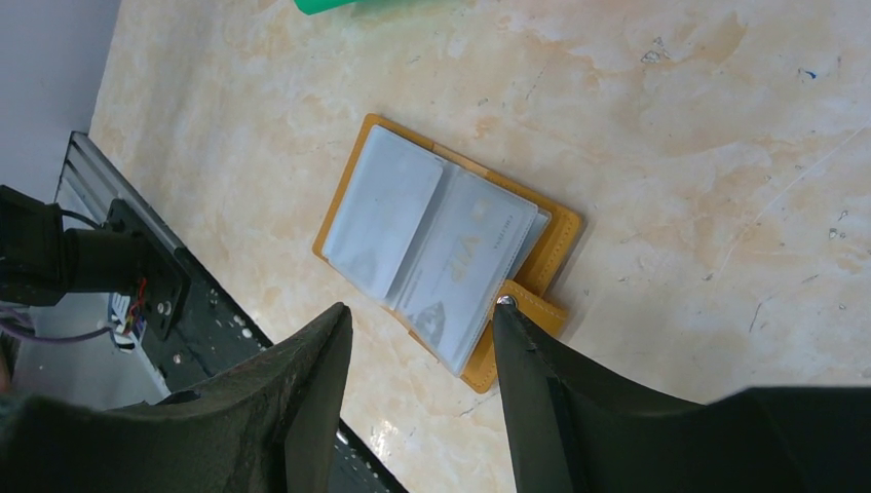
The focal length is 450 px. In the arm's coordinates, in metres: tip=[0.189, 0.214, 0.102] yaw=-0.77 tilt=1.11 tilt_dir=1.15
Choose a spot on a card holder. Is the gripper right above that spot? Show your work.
Card holder: pixel (527, 287)
Going straight down, the gripper lands at: (530, 310)
Error right in the image ≈ 0.003 m
Error up in the image ≈ 0.011 m
Image right, in the arm's axes = (cos(yaw), sin(yaw)) = (cos(-0.77), sin(-0.77)) = (0.718, -0.696)
Image up, in the arm's axes = (-sin(yaw), cos(yaw)) = (0.696, 0.718)
Move = error right × image right + error up × image up = 0.003 × (0.718, -0.696) + 0.011 × (0.696, 0.718) = (0.010, 0.006) m
New position = tip + move = (0.189, 0.214) + (0.010, 0.006) = (0.199, 0.220) m
Length of the move = √(0.010² + 0.006²) = 0.012 m
Lined up (within 0.02 m)? 0.012 < 0.02, so yes
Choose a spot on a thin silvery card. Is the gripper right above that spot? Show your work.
Thin silvery card: pixel (482, 223)
Going straight down, the gripper lands at: (530, 310)
Error right in the image ≈ -0.017 m
Error up in the image ≈ 0.043 m
Image right, in the arm's axes = (cos(yaw), sin(yaw)) = (cos(-0.77), sin(-0.77)) = (0.718, -0.696)
Image up, in the arm's axes = (-sin(yaw), cos(yaw)) = (0.696, 0.718)
Move = error right × image right + error up × image up = -0.017 × (0.718, -0.696) + 0.043 × (0.696, 0.718) = (0.018, 0.043) m
New position = tip + move = (0.189, 0.214) + (0.018, 0.043) = (0.207, 0.257) m
Length of the move = √(0.018² + 0.043²) = 0.047 m
Lined up (within 0.02 m)? 0.047 ≥ 0.02, so no
